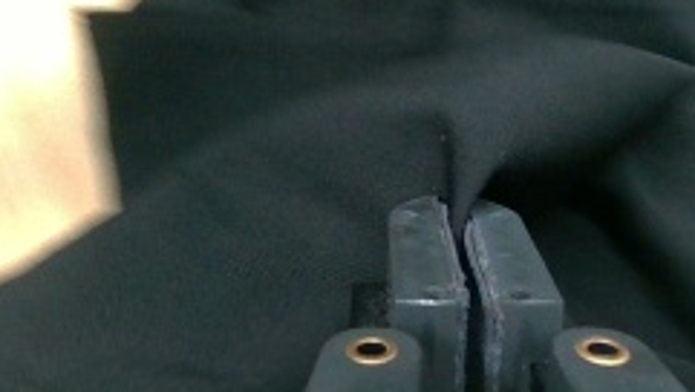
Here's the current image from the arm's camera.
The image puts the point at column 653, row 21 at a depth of 19.5 centimeters.
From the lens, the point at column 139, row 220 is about 17.6 centimeters away.
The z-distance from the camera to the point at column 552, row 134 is 15.7 centimeters.
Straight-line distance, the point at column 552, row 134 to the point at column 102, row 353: 12.4 centimeters.
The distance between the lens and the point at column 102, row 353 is 15.6 centimeters.
